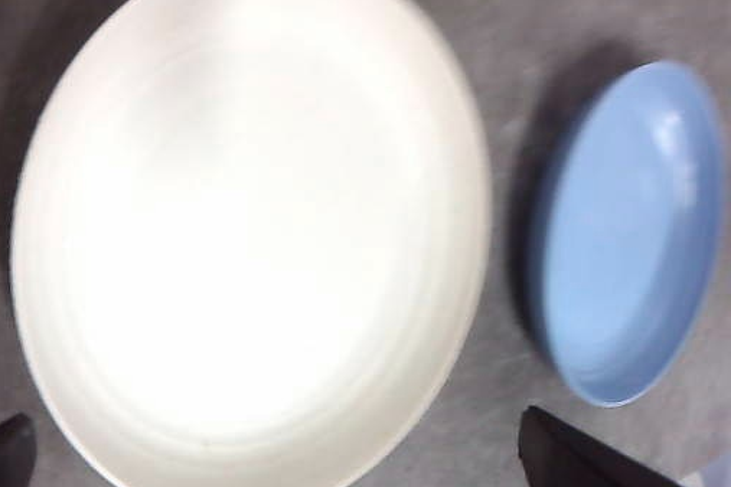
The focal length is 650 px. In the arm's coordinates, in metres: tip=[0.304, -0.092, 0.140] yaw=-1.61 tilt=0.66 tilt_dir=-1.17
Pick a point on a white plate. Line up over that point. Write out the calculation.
White plate: pixel (248, 219)
Where the gripper would land: (82, 334)
Error right in the image ~ 0.066 m
Error up in the image ~ 0.038 m
Image right, in the arm's axes = (cos(yaw), sin(yaw)) = (cos(-1.61), sin(-1.61)) = (-0.039, -0.999)
Image up, in the arm's axes = (-sin(yaw), cos(yaw)) = (0.999, -0.039)
Move = error right * image right + error up * image up = 0.066 * (-0.039, -0.999) + 0.038 * (0.999, -0.039) = (0.035, -0.067) m
Target = tip + move = (0.304, -0.092) + (0.035, -0.067) = (0.339, -0.159) m
Distance to move = sqrt(0.035**2 + (-0.067)**2) = 0.076 m
Lined up to begin with (within 0.02 m)? 0.076 >= 0.02, so no
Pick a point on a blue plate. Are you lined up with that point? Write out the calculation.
Blue plate: pixel (638, 234)
Where the gripper would land: (82, 334)
Error right in the image ~ 0.352 m
Error up in the image ~ 0.023 m
Image right, in the arm's axes = (cos(yaw), sin(yaw)) = (cos(-1.61), sin(-1.61)) = (-0.039, -0.999)
Image up, in the arm's axes = (-sin(yaw), cos(yaw)) = (0.999, -0.039)
Move = error right * image right + error up * image up = 0.352 * (-0.039, -0.999) + 0.023 * (0.999, -0.039) = (0.009, -0.353) m
Target = tip + move = (0.304, -0.092) + (0.009, -0.353) = (0.313, -0.445) m
Distance to move = sqrt(0.009**2 + (-0.353)**2) = 0.353 m
Lined up (within 0.02 m)? 0.353 >= 0.02, so no
